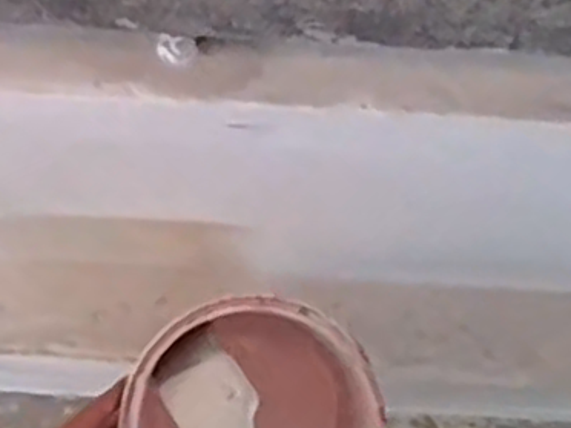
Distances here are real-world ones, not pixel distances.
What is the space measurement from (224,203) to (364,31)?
0.222 m

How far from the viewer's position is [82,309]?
78.6 centimetres

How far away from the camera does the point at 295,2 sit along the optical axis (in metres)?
0.397

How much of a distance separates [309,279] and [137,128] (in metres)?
0.348

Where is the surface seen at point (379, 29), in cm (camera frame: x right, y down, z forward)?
(3.9, -7.6, 40.5)

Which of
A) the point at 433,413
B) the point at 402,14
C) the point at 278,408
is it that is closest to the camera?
the point at 402,14

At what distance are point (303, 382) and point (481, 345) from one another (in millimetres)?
151

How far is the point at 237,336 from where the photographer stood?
0.766m

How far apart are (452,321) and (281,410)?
0.504 ft

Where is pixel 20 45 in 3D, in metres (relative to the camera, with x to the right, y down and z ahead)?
(-0.118, -0.075, 0.429)

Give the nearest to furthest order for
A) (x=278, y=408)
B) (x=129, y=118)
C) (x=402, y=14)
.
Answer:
1. (x=402, y=14)
2. (x=129, y=118)
3. (x=278, y=408)

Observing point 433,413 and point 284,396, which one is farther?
point 433,413

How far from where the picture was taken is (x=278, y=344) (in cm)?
76.7

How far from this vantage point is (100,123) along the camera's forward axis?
460 mm

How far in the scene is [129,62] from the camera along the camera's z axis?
0.430 metres

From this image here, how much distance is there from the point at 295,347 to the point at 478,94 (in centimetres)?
37.2

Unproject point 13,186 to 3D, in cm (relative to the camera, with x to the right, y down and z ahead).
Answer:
(-16.3, -1.7, 57.8)

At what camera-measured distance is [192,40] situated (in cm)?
43.0

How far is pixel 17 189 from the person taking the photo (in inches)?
23.02

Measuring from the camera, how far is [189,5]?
0.398 m

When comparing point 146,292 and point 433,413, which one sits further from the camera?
point 433,413

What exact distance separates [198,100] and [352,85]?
6.9cm

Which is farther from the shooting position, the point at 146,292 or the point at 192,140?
the point at 146,292
